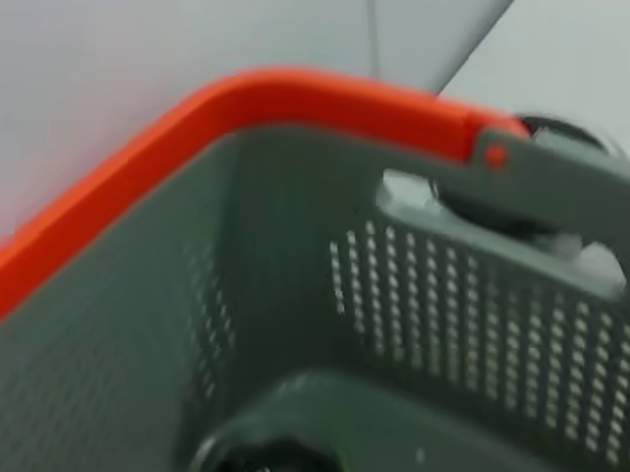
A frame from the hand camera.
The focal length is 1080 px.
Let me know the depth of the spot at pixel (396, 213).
486 millimetres, roughly.
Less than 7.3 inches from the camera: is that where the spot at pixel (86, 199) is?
Nope
